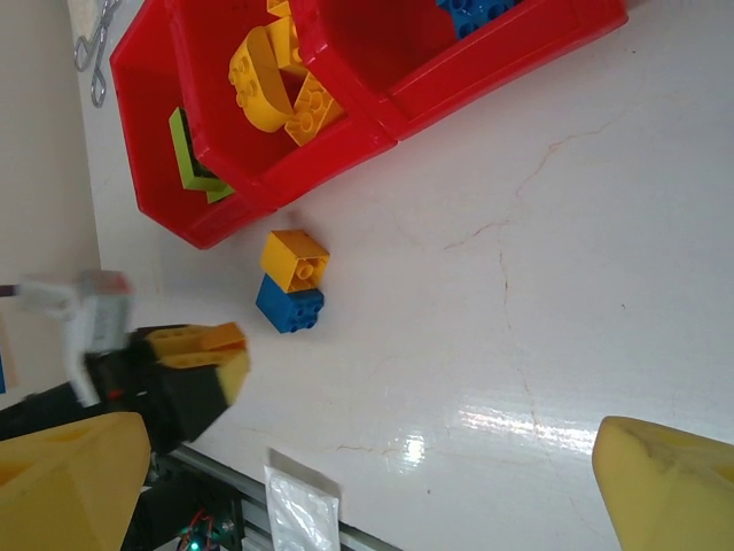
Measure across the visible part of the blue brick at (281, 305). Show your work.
Physical size ≈ 5.0 cm
Edges: (257, 299), (318, 316)
Size in the image = √((318 − 257)² + (316 − 299)²) = 63 px
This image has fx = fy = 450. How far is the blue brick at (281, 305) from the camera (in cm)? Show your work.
Depth = focal length × physical size ÷ size in the image = 450 × 5.0 ÷ 63 = 35.7 cm
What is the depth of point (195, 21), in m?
0.31
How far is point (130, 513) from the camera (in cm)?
9.0
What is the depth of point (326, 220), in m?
0.34
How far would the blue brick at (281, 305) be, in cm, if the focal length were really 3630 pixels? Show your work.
Depth = focal length × physical size ÷ size in the image = 3630 × 5.0 ÷ 63 = 288.1 cm
